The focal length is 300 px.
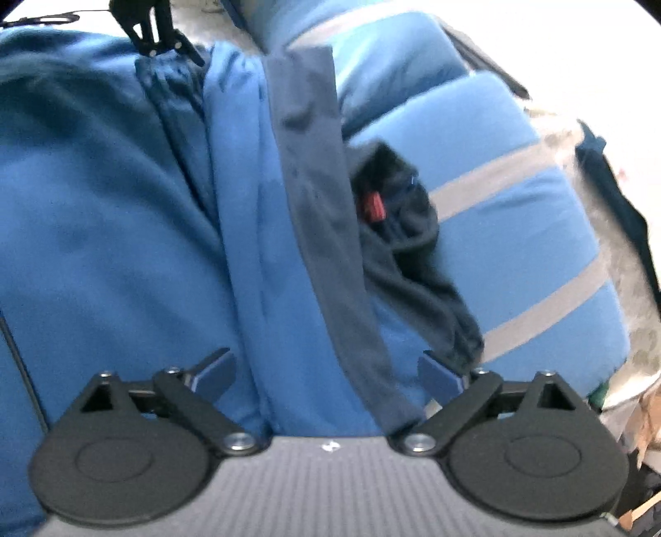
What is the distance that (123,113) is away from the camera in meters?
0.17

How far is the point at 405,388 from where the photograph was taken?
0.889 feet

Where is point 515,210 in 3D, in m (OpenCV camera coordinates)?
(0.273, -0.099, 0.372)

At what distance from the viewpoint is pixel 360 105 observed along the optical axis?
442mm

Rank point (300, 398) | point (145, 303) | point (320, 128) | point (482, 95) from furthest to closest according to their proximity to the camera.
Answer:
point (482, 95) → point (320, 128) → point (300, 398) → point (145, 303)

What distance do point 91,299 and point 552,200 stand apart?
536mm

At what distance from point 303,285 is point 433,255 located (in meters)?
0.24

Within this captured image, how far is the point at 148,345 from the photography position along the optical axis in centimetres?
14.4

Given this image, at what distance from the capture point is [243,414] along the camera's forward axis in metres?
0.17

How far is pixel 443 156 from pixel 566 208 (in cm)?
21.3

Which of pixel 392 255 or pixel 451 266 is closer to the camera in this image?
pixel 392 255

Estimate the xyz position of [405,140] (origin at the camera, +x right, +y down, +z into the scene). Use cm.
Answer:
(12.0, -21.1, 42.4)

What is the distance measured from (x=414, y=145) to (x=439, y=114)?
2.86 inches

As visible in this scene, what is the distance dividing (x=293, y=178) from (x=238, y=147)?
61 mm

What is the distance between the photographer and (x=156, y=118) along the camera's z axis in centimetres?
19.6

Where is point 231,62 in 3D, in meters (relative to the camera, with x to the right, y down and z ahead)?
(-0.112, -0.253, 0.278)

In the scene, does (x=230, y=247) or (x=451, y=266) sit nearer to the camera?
(x=230, y=247)

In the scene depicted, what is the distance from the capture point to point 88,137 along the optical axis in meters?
0.15

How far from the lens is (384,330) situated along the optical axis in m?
0.29

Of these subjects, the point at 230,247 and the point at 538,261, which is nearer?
the point at 230,247

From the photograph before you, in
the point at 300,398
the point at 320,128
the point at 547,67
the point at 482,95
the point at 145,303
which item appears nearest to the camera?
the point at 145,303

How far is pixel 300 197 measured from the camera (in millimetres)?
271

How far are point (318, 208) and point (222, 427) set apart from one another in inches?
9.31
